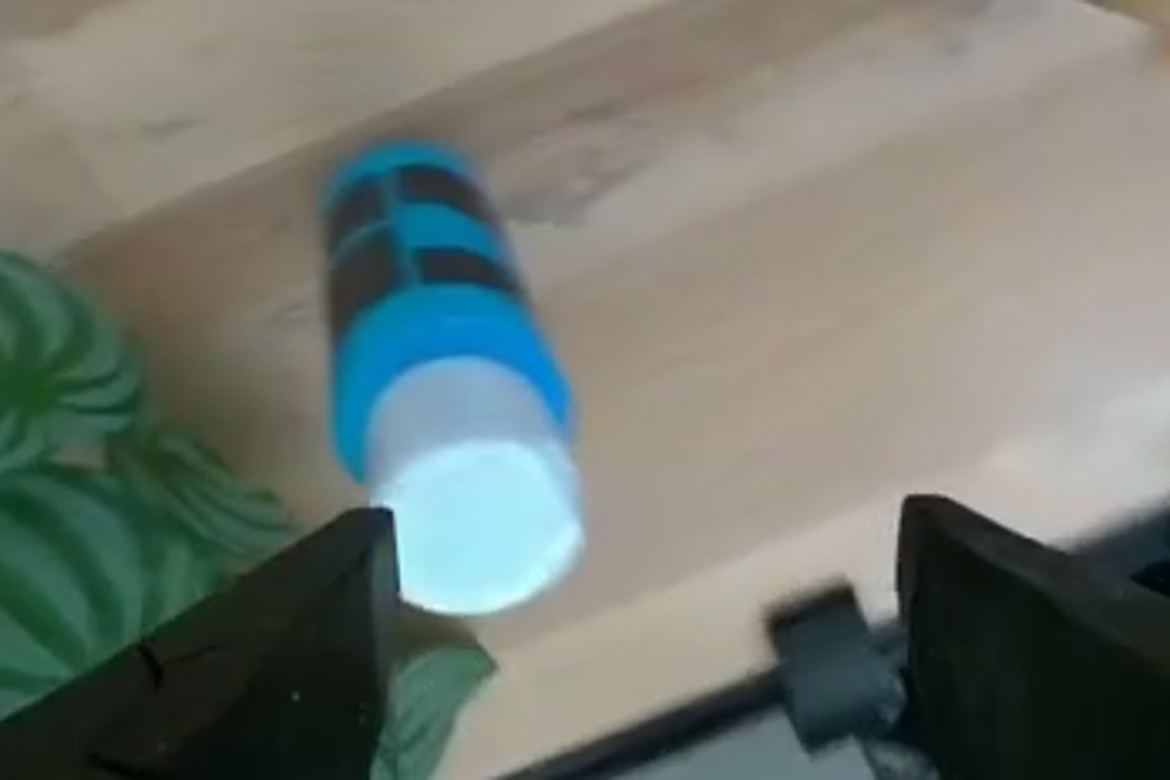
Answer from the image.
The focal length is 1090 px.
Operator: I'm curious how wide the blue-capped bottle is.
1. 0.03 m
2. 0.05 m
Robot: 1
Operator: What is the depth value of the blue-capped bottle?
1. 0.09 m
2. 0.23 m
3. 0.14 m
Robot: 3
